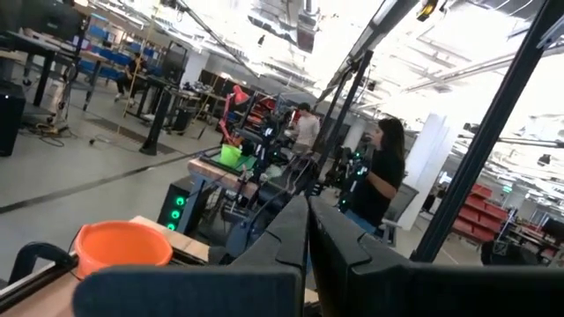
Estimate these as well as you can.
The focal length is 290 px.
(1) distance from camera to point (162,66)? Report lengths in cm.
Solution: Its depth is about 490 cm.
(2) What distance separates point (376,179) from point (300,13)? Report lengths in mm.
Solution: Estimated: 3384 mm.
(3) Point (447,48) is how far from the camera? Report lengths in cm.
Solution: Depth: 392 cm.
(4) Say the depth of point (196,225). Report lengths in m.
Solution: Roughly 2.24 m from the viewpoint.
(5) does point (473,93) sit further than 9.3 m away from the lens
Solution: Nope.
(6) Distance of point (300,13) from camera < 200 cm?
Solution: Nope.
